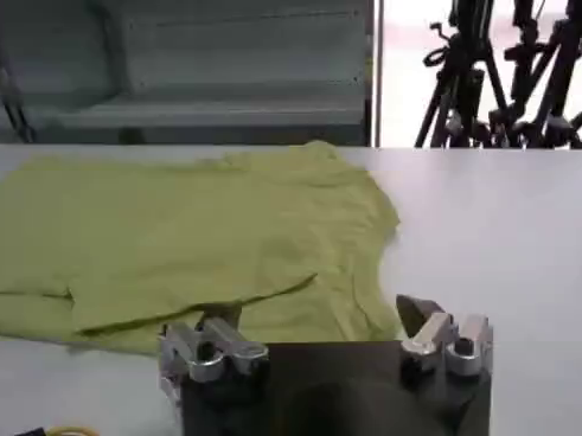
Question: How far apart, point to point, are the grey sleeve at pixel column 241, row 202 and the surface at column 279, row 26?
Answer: I'd need a view that shows the grey sleeve, and this one doesn't.

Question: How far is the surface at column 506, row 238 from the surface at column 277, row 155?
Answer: about 31.4 centimeters

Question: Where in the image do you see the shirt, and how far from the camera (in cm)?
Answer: column 166, row 224, 38.9 centimeters

